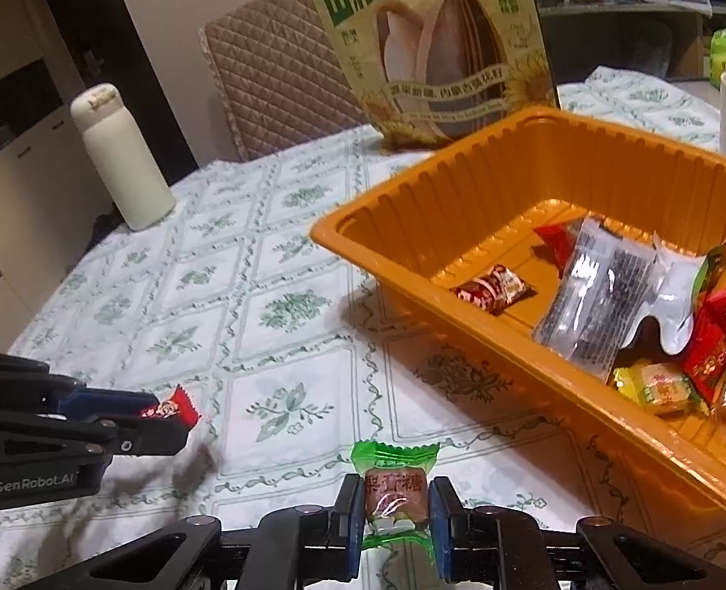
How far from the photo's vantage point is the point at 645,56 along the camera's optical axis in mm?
1022

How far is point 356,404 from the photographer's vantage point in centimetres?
25.9

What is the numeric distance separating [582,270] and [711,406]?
9.5 centimetres

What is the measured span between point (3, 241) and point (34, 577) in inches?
91.20

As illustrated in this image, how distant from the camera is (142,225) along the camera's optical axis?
567mm

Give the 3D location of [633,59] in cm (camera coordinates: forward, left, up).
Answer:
(108.4, -70.3, 66.7)

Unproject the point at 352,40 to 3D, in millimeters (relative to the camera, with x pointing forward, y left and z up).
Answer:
(424, 13, 241)

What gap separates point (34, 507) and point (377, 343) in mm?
271

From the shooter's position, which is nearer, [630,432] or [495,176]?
[630,432]

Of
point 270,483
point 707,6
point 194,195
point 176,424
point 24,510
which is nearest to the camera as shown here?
point 176,424

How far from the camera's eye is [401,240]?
0.306 meters

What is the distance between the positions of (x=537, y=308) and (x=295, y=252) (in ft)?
0.683

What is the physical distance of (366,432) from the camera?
24.3cm

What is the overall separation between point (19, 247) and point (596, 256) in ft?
8.398

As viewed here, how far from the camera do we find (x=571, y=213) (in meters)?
0.339

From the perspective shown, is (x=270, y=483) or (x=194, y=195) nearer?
(x=270, y=483)

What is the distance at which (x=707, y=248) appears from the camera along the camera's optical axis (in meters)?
0.262

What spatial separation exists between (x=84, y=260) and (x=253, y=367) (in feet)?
1.311

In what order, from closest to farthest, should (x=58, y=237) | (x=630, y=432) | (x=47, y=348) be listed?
1. (x=630, y=432)
2. (x=47, y=348)
3. (x=58, y=237)

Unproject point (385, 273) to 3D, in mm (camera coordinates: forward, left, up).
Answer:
(231, -10, 10)

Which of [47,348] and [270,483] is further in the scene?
[47,348]

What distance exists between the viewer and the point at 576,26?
1156mm

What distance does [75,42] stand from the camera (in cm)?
246.1
